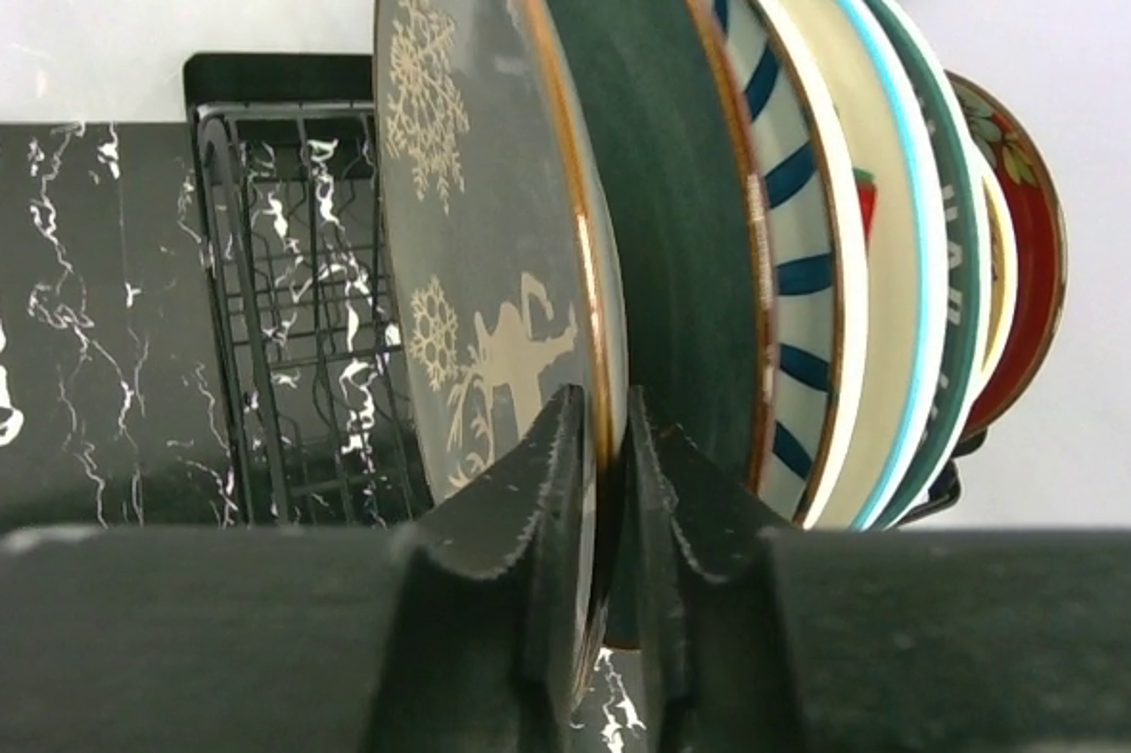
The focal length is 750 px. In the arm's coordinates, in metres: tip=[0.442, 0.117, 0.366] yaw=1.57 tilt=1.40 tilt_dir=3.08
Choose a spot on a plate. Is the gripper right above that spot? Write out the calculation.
Plate: at (817, 240)
Spot straight below the gripper: (405, 624)
Error right in the image ≈ 0.035 m
Error up in the image ≈ 0.029 m
Image right, in the arm's axes = (cos(yaw), sin(yaw)) = (cos(1.57), sin(1.57)) = (0.001, 1.000)
Image up, in the arm's axes = (-sin(yaw), cos(yaw)) = (-1.000, 0.001)
Move = error right × image right + error up × image up = 0.035 × (0.001, 1.000) + 0.029 × (-1.000, 0.001) = (-0.029, 0.035) m
Goal = tip + move = (0.442, 0.117) + (-0.029, 0.035) = (0.413, 0.152) m
Length of the move = √((-0.029)² + 0.035²) = 0.045 m
Lined up (within 0.02 m)? 0.045 ≥ 0.02, so no
